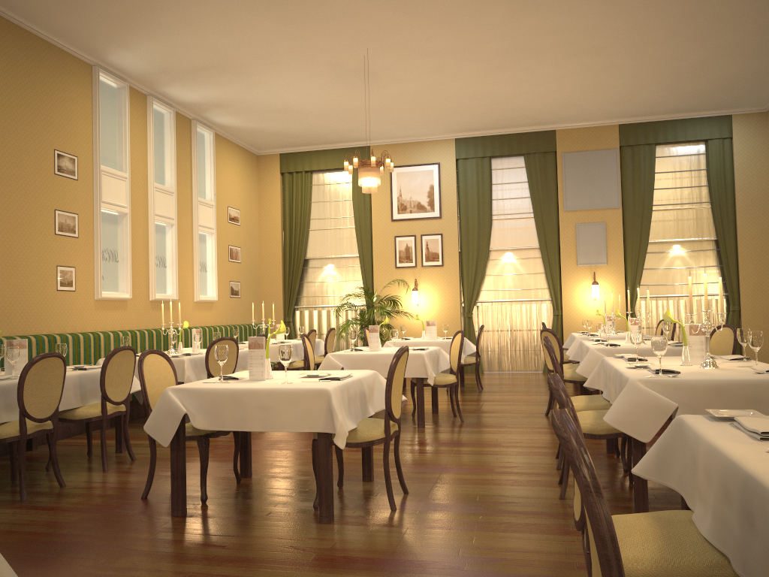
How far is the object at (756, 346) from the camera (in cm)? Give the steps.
Opposite edges: (755, 330), (755, 366)
Real size ≈ 22.2 cm
Apparent size = 366 - 330 = 36 px
Focal length ≈ 670 px
Depth = focal length × real size / apparent size = 670 × 22.2 / 36 = 413.2 cm
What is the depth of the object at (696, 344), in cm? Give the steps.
Opposite edges: (692, 324), (699, 365)
Real size ≈ 28.0 cm
Apparent size = √((699 - 692)² + (365 - 324)²) = 42 px
Depth = focal length × real size / apparent size = 670 × 28.0 / 42 = 446.7 cm
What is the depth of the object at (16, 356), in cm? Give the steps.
Opposite edges: (16, 338), (16, 376)
Real size ≈ 29.7 cm
Apparent size = 376 - 338 = 38 px
Depth = focal length × real size / apparent size = 670 × 29.7 / 38 = 523.7 cm
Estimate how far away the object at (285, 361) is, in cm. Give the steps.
Opposite edges: (282, 342), (286, 383)
Real size ≈ 24.7 cm
Apparent size = √((286 - 282)² + (383 - 342)²) = 41 px
Depth = focal length × real size / apparent size = 670 × 24.7 / 41 = 403.6 cm
